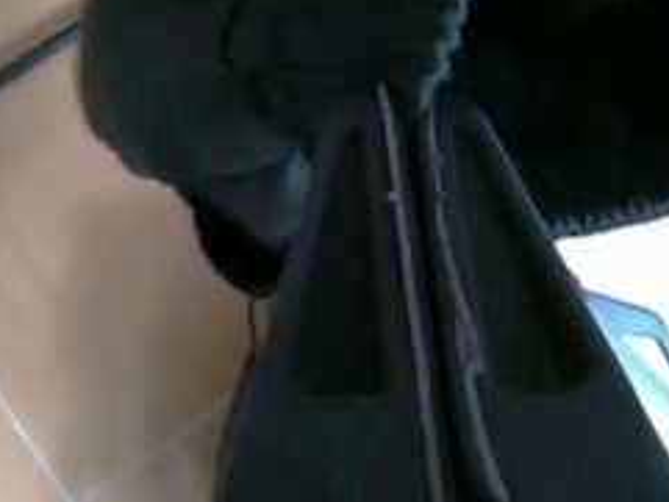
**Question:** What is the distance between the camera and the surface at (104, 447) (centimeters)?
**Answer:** Approx. 118.0 centimetres

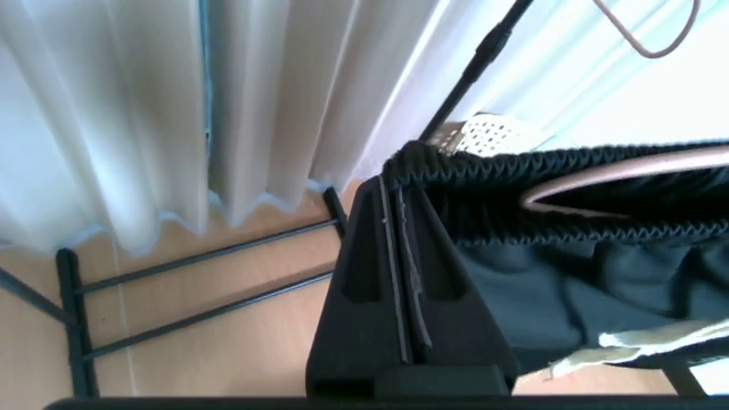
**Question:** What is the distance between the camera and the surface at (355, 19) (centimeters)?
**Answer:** Approx. 74.3 centimetres

